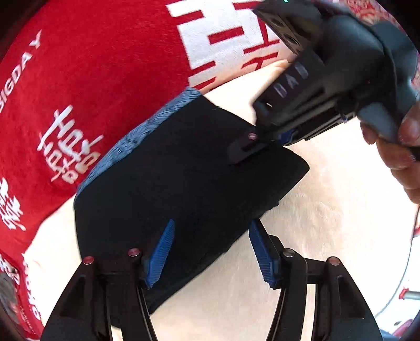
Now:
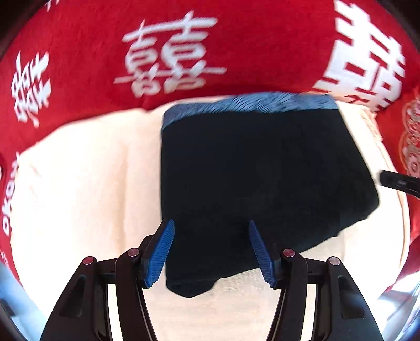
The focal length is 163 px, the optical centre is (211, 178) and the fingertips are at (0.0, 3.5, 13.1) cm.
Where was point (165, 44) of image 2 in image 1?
[58, 142]
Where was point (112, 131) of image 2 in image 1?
[69, 216]
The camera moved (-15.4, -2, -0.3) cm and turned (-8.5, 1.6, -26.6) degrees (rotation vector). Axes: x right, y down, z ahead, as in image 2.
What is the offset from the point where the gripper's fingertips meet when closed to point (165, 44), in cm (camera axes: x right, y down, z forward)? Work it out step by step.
In image 1: (58, 142)
Lens distortion: too large to triangulate
Depth ~ 16.7 cm
Right of the camera ~ -6.6 cm
Down from the camera ~ -19.2 cm
From the fingertips = (right, down, depth) - fingertips = (-6.6, -19.2, 16.7) - (0.0, 3.5, 13.1) = (-6.6, -22.7, 3.6) cm
Between the fingers? no
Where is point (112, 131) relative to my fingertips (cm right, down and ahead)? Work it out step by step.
In image 1: (69, 216)
Lens distortion: too large to triangulate
Depth ~ 26.1 cm
Right of the camera ~ -18.9 cm
Down from the camera ~ -9.0 cm
From the fingertips = (right, down, depth) - fingertips = (-18.9, -9.0, 26.1) - (0.0, 3.5, 13.1) = (-18.9, -12.5, 13.0) cm
Between the fingers? no
